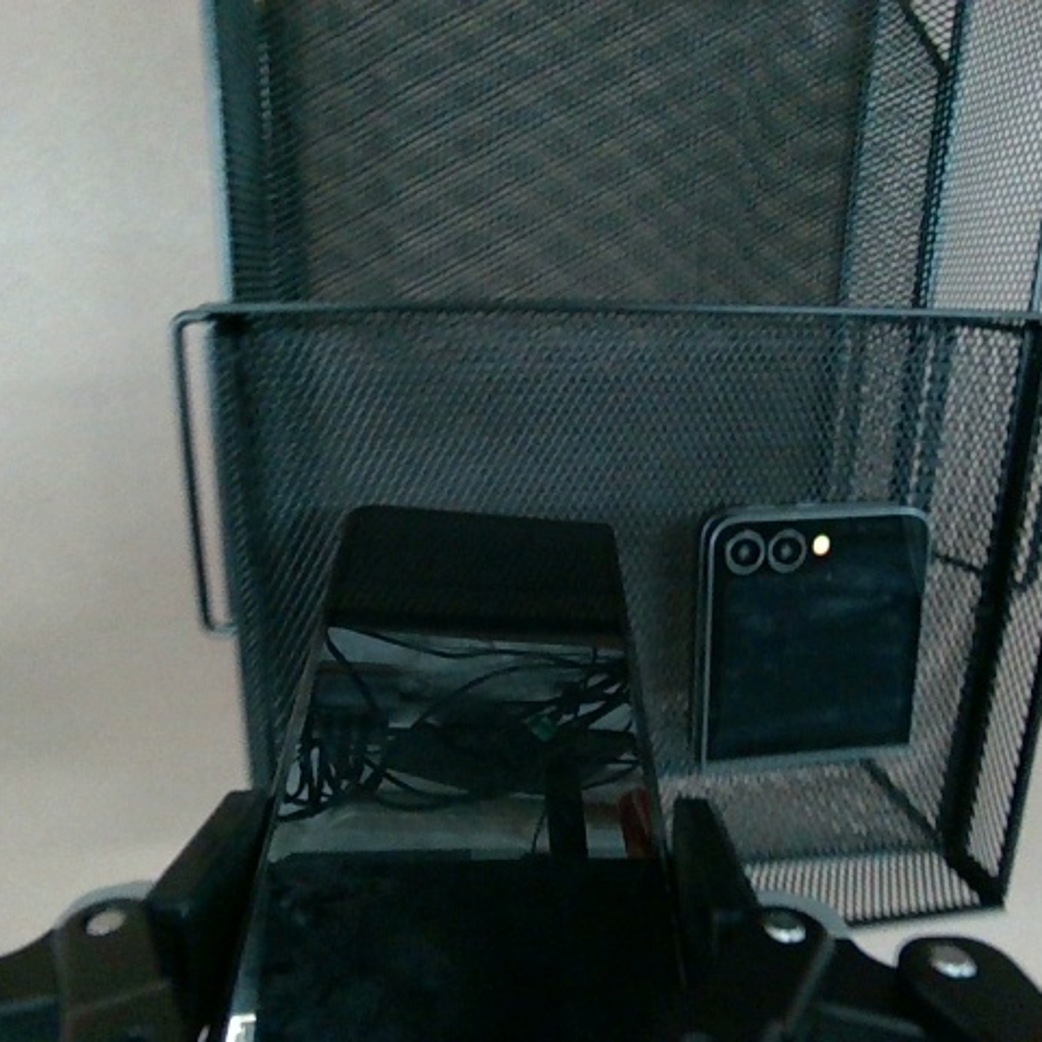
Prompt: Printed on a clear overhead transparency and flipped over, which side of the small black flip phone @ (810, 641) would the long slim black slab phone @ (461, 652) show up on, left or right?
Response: right

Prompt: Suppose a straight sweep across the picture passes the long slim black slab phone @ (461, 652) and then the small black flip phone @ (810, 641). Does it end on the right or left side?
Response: right

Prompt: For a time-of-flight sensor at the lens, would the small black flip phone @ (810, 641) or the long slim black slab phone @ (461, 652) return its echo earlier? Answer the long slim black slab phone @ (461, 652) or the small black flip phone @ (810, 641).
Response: the long slim black slab phone

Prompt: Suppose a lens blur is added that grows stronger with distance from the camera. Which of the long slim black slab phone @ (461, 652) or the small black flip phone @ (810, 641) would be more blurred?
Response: the small black flip phone

